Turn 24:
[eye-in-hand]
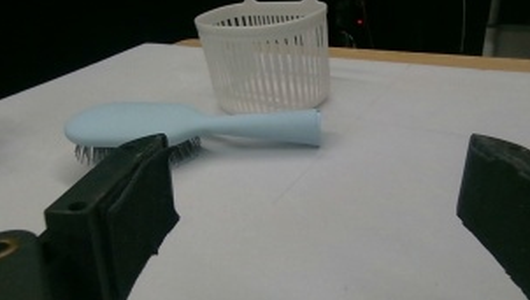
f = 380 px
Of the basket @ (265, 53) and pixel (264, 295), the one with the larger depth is the basket @ (265, 53).
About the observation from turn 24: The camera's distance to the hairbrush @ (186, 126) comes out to 31.5 cm.
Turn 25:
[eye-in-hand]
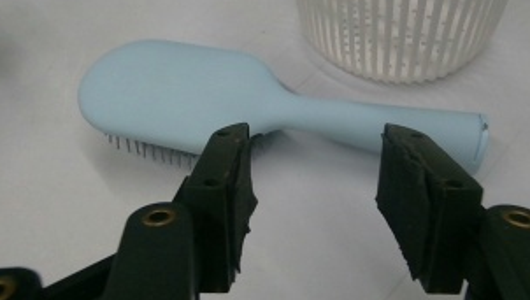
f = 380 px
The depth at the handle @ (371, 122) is 18.3 cm.
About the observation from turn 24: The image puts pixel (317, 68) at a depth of 35.7 cm.
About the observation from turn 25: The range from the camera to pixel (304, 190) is 20.3 cm.
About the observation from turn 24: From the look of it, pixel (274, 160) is 30.9 cm from the camera.
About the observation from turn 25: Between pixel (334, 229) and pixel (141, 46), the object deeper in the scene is pixel (141, 46).
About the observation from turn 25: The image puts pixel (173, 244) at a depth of 6.6 cm.
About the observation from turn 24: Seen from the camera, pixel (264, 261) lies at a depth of 21.9 cm.
